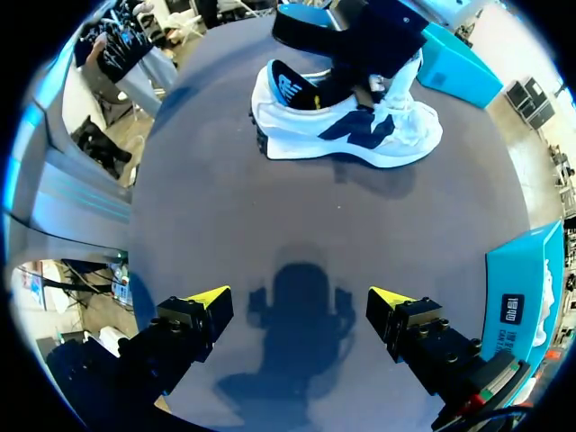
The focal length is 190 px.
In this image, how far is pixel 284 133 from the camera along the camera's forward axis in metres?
0.210

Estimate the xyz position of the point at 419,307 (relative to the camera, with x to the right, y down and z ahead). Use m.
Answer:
(0.055, 0.040, 0.068)

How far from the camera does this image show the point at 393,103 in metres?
0.167

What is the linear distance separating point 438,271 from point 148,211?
1.551 feet

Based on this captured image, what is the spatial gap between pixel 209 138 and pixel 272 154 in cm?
12.6

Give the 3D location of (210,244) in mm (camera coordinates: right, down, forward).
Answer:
(-121, 31, 233)

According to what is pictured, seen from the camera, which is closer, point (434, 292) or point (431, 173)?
point (434, 292)

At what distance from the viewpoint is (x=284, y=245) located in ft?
0.762

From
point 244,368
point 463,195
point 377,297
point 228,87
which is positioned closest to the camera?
point 377,297

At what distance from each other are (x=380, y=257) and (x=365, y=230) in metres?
0.040

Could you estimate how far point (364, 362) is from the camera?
0.196m

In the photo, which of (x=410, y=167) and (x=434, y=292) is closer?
(x=434, y=292)

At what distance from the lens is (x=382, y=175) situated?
251mm

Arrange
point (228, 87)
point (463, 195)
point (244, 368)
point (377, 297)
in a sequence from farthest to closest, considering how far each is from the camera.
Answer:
point (228, 87) > point (463, 195) > point (244, 368) > point (377, 297)

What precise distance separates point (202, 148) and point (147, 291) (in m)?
0.253

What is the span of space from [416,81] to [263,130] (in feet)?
1.383

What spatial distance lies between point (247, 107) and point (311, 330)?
1.186ft

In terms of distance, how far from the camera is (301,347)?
204 millimetres

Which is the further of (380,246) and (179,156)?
(179,156)

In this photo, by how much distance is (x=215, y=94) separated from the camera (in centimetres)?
29.6

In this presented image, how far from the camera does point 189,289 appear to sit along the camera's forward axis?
22.0cm

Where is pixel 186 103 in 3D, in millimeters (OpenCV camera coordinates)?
(-246, -256, 295)

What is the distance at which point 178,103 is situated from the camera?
297 mm
